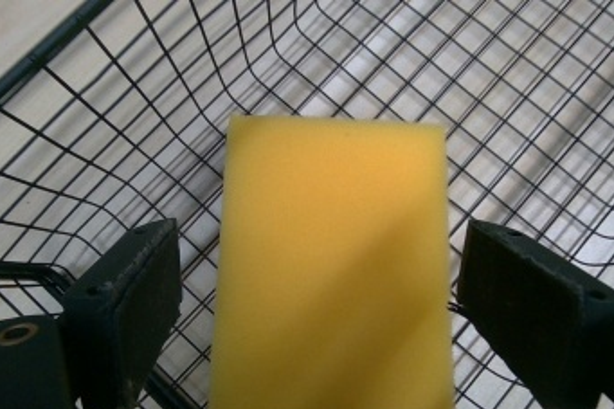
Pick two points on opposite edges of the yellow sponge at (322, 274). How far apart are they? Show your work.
True size ≈ 6.5 cm
Edge pixels: (220, 274), (445, 274)
Size in pixels = 445 - 220 = 225 px
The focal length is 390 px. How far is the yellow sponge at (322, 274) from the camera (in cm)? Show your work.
Depth = focal length · true size / size in pixels = 390 · 6.5 / 225 = 11.3 cm
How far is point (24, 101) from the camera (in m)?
0.160
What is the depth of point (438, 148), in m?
0.120
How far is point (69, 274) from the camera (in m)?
0.147
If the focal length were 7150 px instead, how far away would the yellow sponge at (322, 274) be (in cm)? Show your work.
Depth = focal length · true size / size in pixels = 7150 · 6.5 / 225 = 206.6 cm
